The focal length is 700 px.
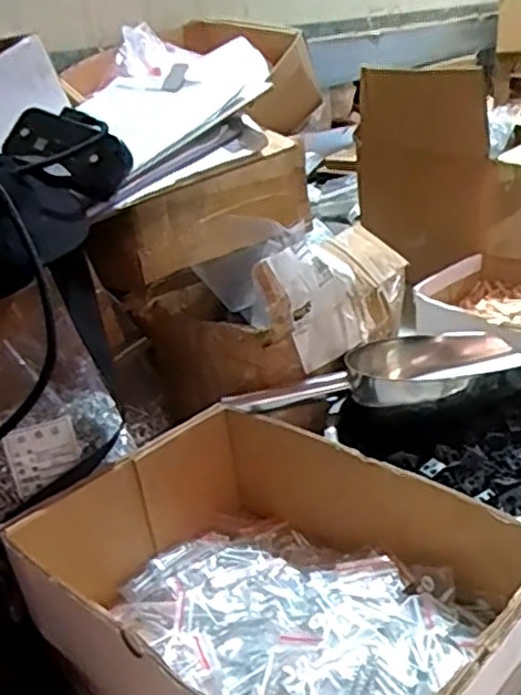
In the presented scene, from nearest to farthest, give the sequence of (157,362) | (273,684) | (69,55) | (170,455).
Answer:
(273,684), (170,455), (157,362), (69,55)

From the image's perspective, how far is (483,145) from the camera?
0.832 m

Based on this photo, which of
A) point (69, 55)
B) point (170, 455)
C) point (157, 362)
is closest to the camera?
point (170, 455)

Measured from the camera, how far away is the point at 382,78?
0.884 metres

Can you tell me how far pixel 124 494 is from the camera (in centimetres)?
49.1

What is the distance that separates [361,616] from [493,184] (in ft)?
2.054

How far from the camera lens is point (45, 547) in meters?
0.460

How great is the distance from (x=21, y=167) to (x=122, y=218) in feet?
0.596

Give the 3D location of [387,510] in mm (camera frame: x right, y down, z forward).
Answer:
(86, 111, 467)

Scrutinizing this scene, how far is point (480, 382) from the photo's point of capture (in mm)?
543

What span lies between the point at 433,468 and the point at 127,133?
482 mm

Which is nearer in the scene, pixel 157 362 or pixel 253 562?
pixel 253 562

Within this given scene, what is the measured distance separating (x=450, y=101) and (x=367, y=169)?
0.635ft

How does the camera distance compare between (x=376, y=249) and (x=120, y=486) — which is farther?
(x=376, y=249)

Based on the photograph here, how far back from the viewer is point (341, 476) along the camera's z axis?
19.63 inches

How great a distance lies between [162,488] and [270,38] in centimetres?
59.7

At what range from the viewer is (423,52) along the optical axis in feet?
4.838

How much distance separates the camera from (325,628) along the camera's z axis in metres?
0.400

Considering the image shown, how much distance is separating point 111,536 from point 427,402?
0.255 metres

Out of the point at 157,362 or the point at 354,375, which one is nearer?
the point at 354,375

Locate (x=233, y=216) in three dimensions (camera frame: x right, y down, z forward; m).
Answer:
(-0.027, -0.136, 0.736)

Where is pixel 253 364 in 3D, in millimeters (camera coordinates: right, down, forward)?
(-5, 15, 583)

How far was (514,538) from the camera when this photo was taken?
1.294ft
